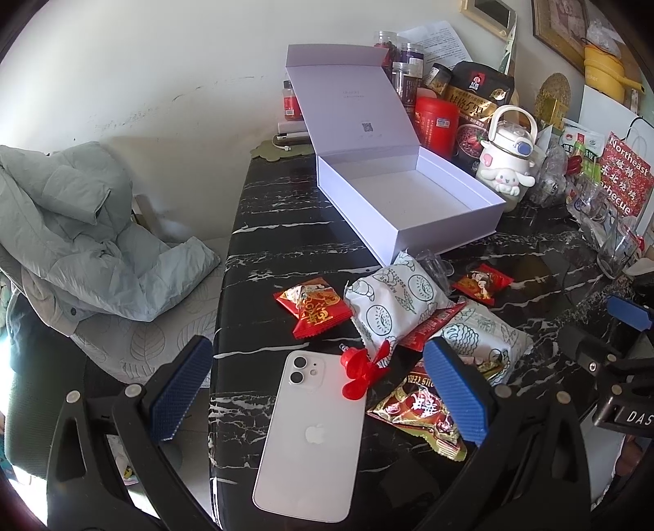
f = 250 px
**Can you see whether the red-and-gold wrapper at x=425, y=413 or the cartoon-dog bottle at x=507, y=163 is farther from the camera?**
cartoon-dog bottle

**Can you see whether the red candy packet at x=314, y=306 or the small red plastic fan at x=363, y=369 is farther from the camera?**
red candy packet

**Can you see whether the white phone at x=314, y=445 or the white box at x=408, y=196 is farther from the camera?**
white box

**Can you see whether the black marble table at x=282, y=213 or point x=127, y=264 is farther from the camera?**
point x=127, y=264

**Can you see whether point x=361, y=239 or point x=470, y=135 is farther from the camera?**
point x=470, y=135

